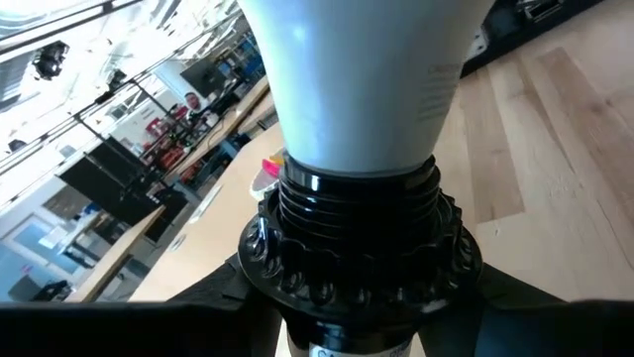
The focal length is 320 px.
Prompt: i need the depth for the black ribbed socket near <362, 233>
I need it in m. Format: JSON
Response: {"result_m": 0.068}

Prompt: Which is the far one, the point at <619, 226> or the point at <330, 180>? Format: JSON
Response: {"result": "point at <619, 226>"}

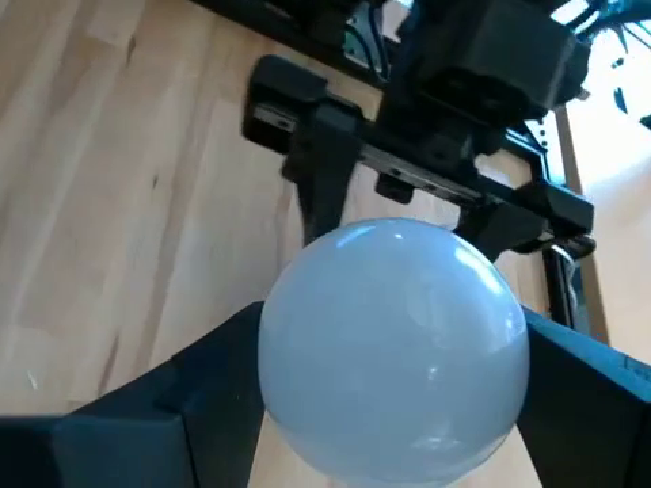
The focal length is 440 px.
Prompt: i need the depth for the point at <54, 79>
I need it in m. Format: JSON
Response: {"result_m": 0.368}

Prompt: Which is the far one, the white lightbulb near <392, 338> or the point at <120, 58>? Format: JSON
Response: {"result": "point at <120, 58>"}

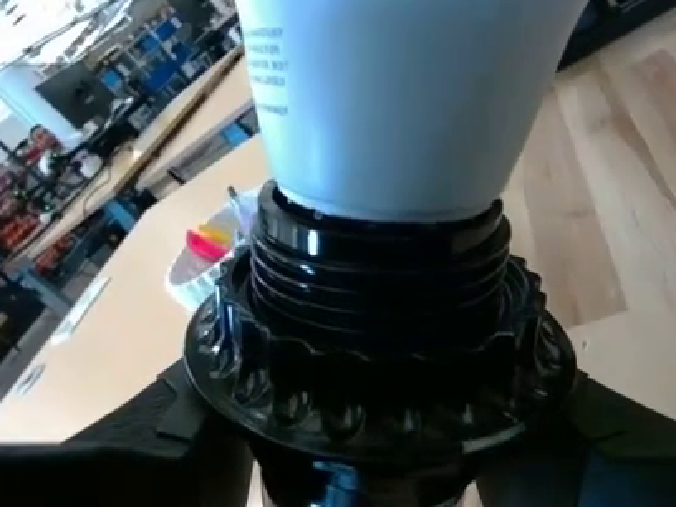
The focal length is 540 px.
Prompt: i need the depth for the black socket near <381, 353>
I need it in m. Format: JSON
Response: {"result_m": 0.067}

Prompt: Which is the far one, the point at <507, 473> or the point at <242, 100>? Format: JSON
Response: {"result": "point at <242, 100>"}

